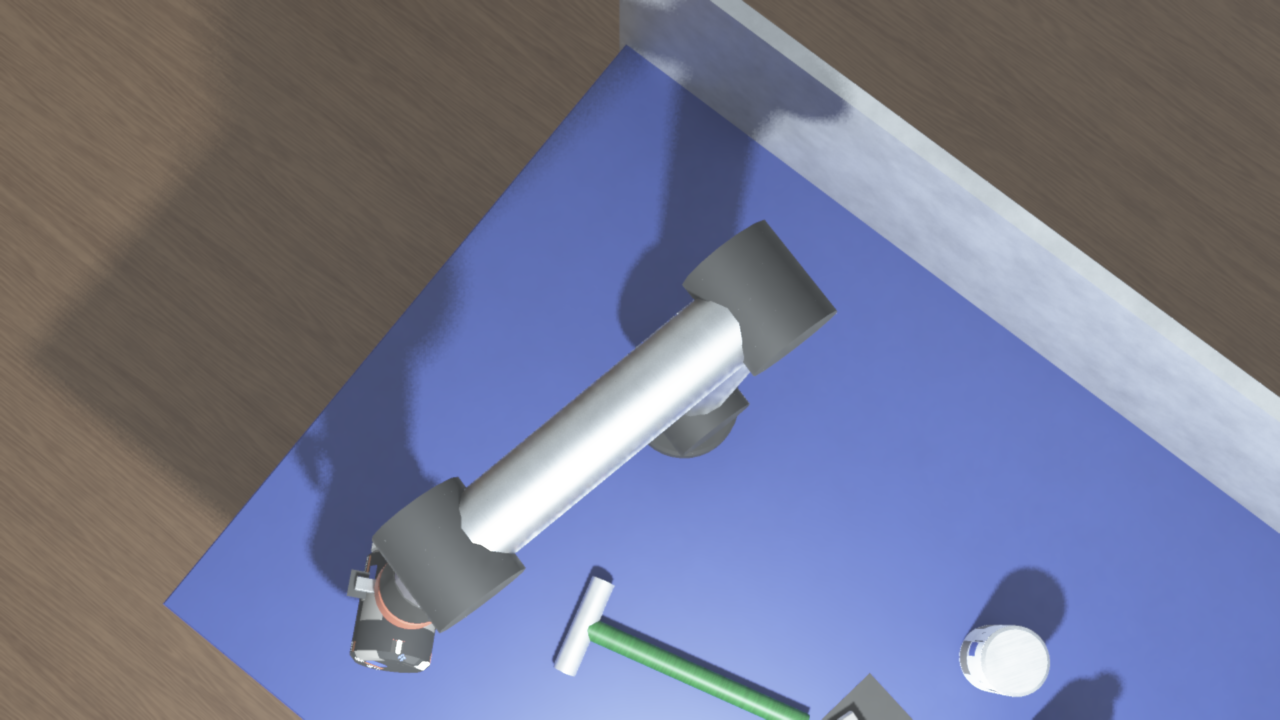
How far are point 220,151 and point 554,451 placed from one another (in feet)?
4.73

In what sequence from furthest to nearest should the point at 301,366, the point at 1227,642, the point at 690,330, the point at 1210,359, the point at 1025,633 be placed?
the point at 301,366 → the point at 1227,642 → the point at 1025,633 → the point at 1210,359 → the point at 690,330

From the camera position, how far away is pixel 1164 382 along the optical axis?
1560 mm

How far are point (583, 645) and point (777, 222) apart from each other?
0.55m

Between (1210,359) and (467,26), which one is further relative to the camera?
(467,26)

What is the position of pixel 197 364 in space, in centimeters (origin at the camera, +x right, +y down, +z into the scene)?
(-73.1, 0.7, 245.3)

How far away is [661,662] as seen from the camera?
1655mm

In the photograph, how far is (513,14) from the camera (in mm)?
2562

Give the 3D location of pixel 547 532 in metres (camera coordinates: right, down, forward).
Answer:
(-0.106, 0.198, 1.703)

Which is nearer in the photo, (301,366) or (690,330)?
(690,330)

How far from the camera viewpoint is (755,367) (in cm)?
130.1

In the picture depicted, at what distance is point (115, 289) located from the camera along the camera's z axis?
2.47 meters

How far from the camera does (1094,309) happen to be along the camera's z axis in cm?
152.0

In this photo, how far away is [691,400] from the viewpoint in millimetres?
1309

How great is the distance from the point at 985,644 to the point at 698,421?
388mm

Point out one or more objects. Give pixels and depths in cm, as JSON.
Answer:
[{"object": "can", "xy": [1005, 659], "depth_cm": 157.7}]

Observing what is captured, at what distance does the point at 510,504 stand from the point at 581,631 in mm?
406

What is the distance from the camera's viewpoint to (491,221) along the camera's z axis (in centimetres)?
176.4
